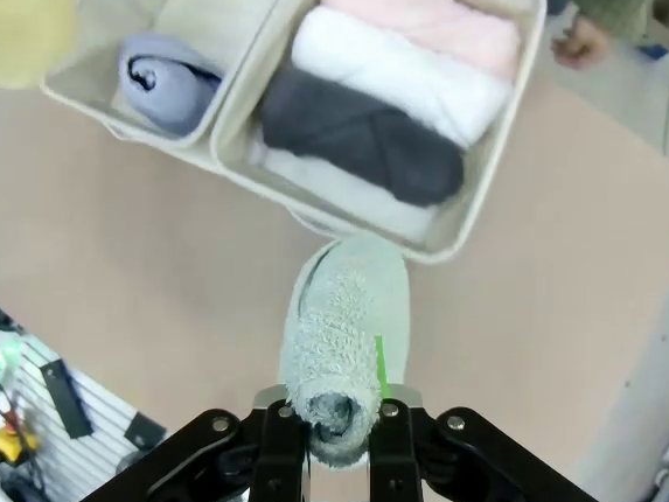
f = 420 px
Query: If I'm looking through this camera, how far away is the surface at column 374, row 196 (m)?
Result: About 0.449 meters
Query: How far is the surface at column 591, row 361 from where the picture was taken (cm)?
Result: About 44.6 centimeters
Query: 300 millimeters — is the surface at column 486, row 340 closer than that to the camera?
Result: No
